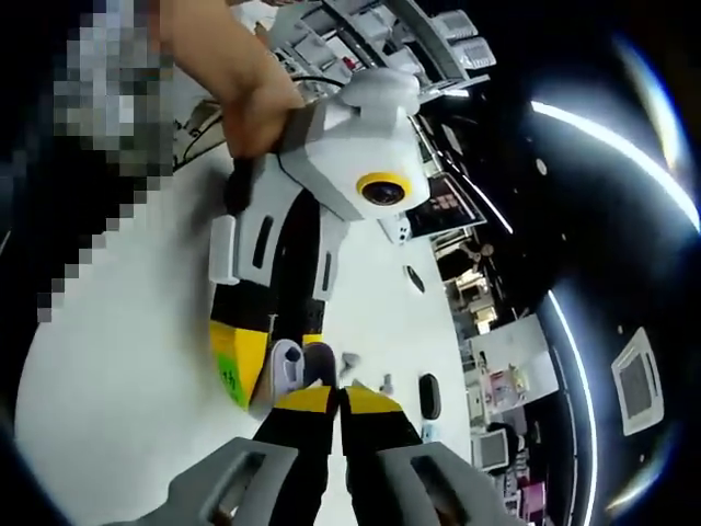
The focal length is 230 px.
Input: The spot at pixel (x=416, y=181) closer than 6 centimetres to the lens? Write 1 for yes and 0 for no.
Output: 0
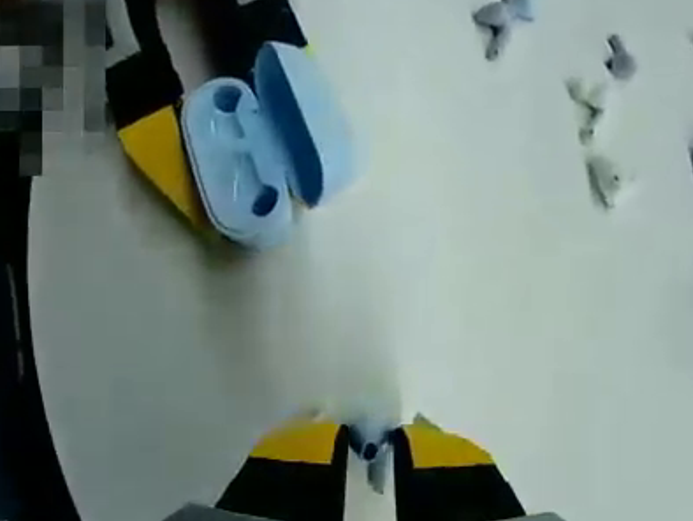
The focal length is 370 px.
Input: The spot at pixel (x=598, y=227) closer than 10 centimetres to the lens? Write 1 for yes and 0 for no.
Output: 0
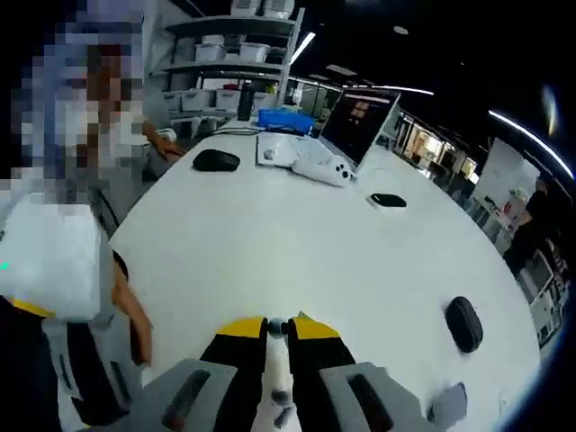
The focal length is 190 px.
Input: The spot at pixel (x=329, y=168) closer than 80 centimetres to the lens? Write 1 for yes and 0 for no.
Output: 1
